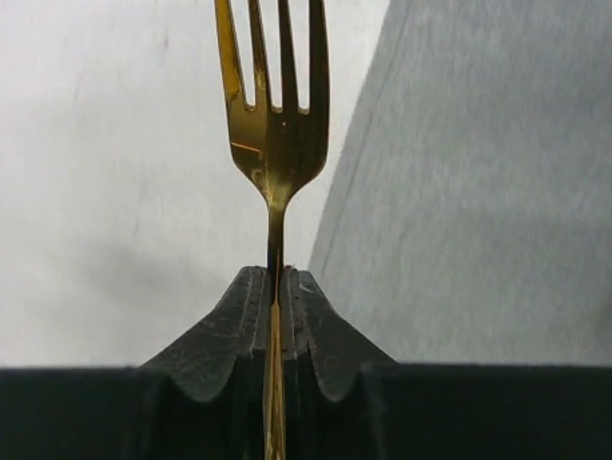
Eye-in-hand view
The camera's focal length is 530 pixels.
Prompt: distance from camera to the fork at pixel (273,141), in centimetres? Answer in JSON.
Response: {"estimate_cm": 12.5}

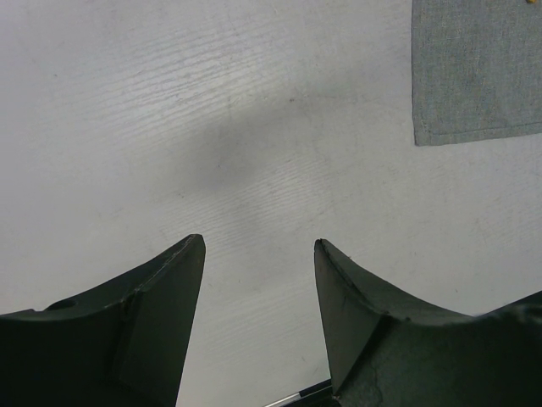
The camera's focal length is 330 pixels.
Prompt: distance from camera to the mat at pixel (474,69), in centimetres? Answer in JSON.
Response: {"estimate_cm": 26.5}

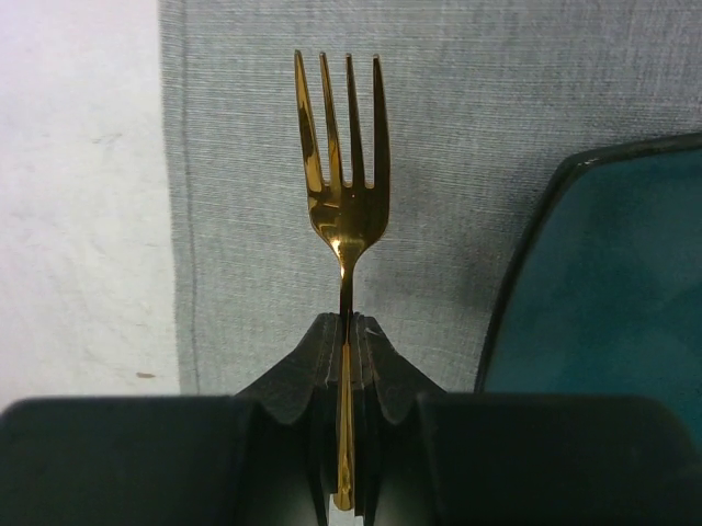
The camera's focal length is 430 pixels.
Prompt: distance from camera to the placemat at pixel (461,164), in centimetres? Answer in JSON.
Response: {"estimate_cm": 14.1}

